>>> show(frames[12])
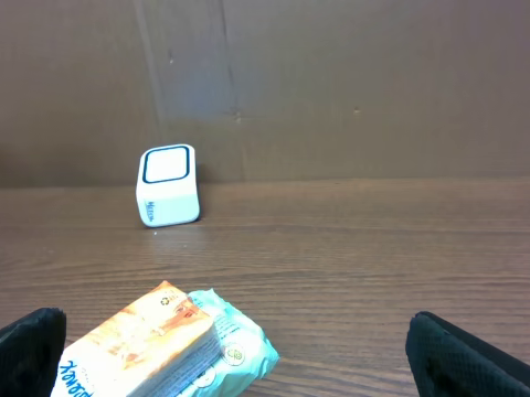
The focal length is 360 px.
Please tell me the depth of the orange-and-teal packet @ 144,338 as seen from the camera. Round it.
The depth is 17 centimeters.
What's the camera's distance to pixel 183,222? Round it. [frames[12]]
53 centimeters.
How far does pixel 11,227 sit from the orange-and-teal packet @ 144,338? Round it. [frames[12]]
Straight line: 55 centimeters.
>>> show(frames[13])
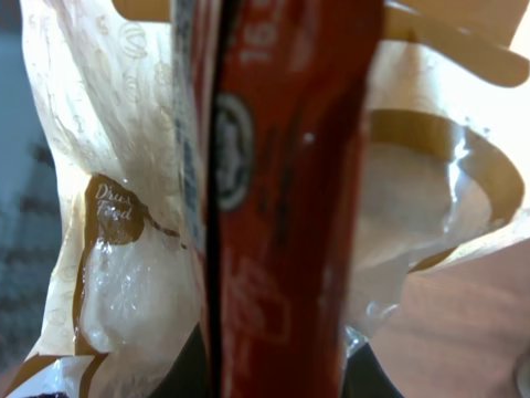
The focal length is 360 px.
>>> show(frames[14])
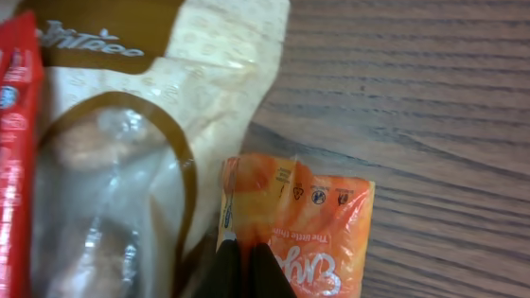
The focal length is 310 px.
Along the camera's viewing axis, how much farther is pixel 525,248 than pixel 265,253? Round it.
Around 4 centimeters, I think.
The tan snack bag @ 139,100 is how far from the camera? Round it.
I'd estimate 10 centimeters.
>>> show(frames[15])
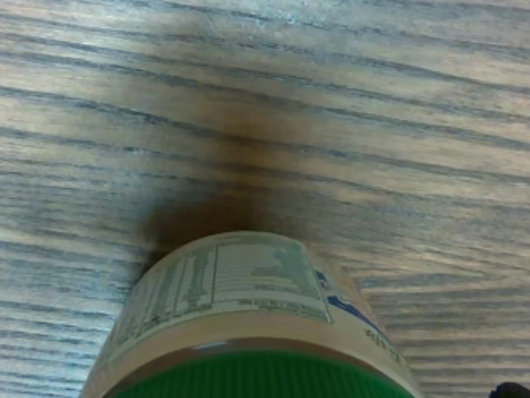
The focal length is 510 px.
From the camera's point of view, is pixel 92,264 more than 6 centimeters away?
Yep.
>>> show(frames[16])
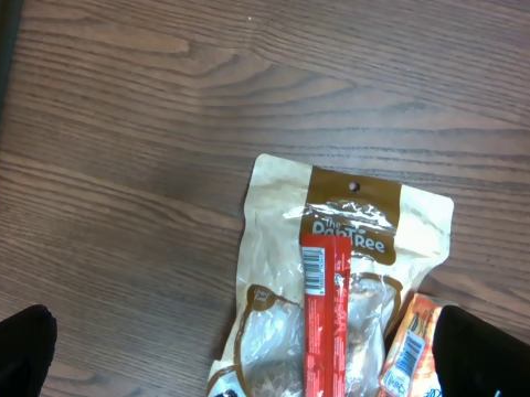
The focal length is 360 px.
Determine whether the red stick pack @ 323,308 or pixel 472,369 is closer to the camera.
Looks like pixel 472,369.
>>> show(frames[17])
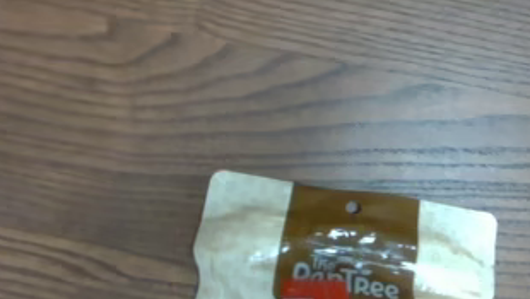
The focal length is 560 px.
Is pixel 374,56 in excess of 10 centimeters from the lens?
Yep.
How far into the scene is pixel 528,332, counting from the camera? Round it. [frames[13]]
Maybe 48 centimeters.
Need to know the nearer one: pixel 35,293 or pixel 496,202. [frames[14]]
Pretty sure it's pixel 35,293.
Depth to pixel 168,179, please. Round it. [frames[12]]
Pixel 168,179 sits about 52 centimeters away.
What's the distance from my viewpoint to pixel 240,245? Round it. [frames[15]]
It's roughly 11 centimeters from the lens.
